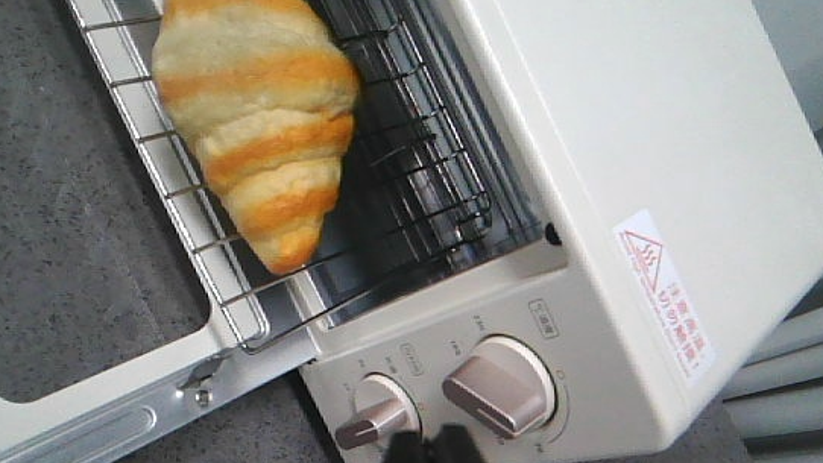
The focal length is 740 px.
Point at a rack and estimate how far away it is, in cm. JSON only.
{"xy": [433, 205], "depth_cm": 41.8}
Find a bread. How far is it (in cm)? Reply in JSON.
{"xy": [257, 88], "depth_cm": 26.9}
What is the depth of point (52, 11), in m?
0.348
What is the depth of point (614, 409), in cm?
24.0
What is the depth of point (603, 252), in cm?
23.6
